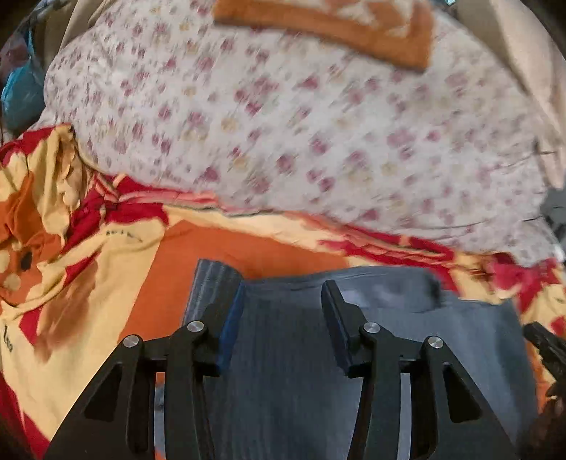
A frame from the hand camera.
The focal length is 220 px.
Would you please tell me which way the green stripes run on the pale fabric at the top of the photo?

The pale fabric doesn't have green stripes; it has a pattern of small pinkish-purple flowers.

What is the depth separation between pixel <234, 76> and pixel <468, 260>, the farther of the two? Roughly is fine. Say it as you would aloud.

six centimetres

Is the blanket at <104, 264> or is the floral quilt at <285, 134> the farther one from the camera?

the floral quilt

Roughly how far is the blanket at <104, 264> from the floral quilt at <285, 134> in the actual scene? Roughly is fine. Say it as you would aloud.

thirty centimetres

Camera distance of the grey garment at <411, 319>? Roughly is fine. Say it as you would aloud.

nineteen centimetres

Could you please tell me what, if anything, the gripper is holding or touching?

Possibly touching the dark grey cloth

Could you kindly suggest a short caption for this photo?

Black gripper fingers over dark cloth on colourful bedding

